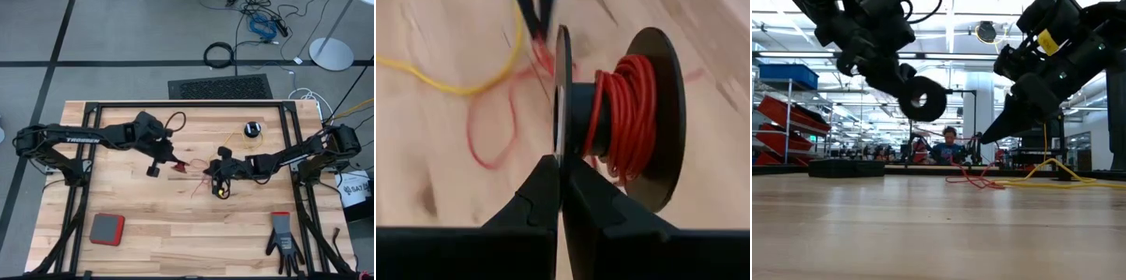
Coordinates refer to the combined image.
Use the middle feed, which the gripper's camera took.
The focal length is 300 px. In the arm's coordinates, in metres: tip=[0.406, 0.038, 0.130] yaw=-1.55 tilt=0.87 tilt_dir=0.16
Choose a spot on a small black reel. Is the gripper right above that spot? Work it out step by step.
Small black reel: at (667, 130)
Where the gripper would land: (561, 167)
Error right in the image ≈ 0.035 m
Error up in the image ≈ 0.006 m
Image right, in the arm's axes = (cos(yaw), sin(yaw)) = (cos(-1.55), sin(-1.55)) = (0.021, -1.000)
Image up, in the arm's axes = (-sin(yaw), cos(yaw)) = (1.000, 0.021)
Move = error right * image right + error up * image up = 0.035 * (0.021, -1.000) + 0.006 * (1.000, 0.021) = (0.007, -0.035) m
New position = tip + move = (0.406, 0.038) + (0.007, -0.035) = (0.413, 0.003) m
Length of the move = sqrt(0.007^2 + (-0.035)^2) = 0.036 m
Lined up (within 0.02 m)? 0.036 >= 0.02, so no
